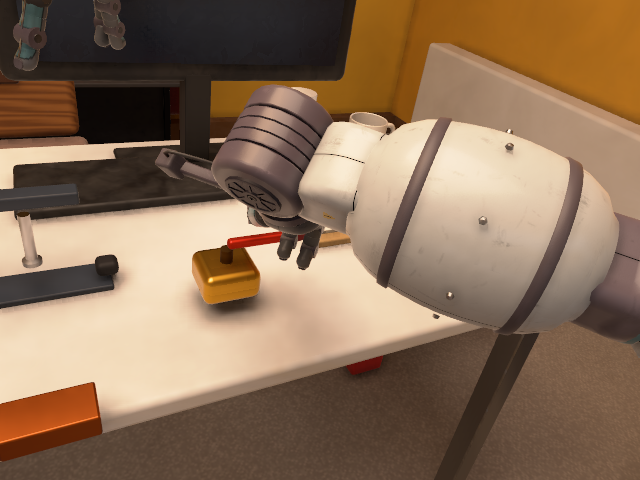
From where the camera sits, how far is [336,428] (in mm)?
1446

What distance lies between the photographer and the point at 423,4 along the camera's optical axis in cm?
304.1

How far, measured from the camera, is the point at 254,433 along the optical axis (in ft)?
4.578

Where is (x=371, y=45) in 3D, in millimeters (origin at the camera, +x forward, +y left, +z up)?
(3140, -313, 1183)

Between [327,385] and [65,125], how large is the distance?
117.8 centimetres

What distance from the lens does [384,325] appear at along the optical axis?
746 mm

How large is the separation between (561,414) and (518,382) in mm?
153

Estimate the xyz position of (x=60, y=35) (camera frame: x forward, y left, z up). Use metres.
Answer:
(0.822, 0.413, 0.326)

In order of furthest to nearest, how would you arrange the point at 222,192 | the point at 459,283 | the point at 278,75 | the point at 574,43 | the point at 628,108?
the point at 574,43 > the point at 628,108 > the point at 278,75 > the point at 222,192 > the point at 459,283

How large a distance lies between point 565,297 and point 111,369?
0.506 m

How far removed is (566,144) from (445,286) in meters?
2.061

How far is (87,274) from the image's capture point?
28.82 inches

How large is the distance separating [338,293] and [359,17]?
2614 mm

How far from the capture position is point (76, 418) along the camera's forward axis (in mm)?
504

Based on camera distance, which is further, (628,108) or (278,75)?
(628,108)

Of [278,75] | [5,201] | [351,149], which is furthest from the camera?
[278,75]

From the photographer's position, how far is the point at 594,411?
1636 millimetres

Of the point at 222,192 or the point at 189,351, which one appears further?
the point at 222,192

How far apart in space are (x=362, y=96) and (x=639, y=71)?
1652 mm

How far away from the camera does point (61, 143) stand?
165.6cm

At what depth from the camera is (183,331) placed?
0.679 m

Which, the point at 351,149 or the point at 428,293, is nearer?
the point at 428,293

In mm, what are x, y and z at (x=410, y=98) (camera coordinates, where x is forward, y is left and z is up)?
(3267, -573, 896)
